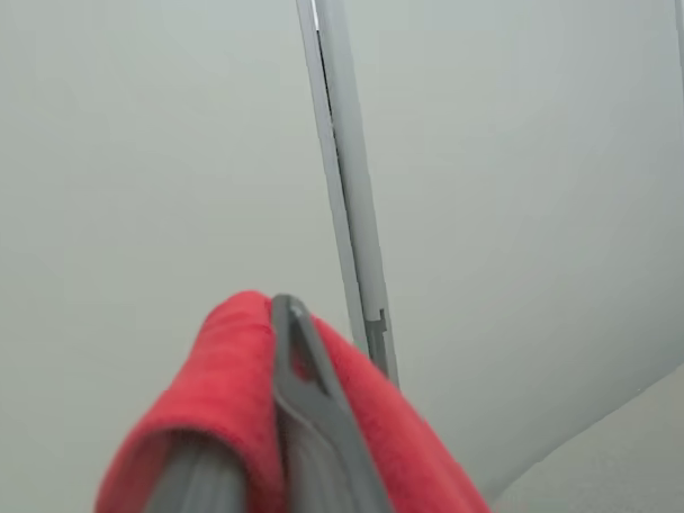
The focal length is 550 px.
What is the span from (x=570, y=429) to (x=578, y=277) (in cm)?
30.5

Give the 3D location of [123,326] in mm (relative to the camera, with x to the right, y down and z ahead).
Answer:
(-238, 77, 574)

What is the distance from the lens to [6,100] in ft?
1.649

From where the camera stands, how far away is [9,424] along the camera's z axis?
19.73 inches

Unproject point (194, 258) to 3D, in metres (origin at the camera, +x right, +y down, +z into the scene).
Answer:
(-0.173, 0.002, 0.629)

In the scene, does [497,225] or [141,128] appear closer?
[141,128]

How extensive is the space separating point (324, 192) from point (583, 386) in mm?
742

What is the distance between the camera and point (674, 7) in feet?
4.506

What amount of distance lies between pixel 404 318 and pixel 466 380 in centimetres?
18.2

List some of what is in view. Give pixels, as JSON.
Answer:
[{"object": "red garment", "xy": [415, 470]}]

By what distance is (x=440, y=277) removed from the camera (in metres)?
0.890

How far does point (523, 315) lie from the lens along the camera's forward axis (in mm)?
1028

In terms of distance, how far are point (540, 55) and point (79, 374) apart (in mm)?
938

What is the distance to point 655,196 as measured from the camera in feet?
4.354

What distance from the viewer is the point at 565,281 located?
110.7 cm

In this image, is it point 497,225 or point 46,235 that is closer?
point 46,235

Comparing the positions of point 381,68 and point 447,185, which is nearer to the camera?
point 381,68

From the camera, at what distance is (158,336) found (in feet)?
1.967
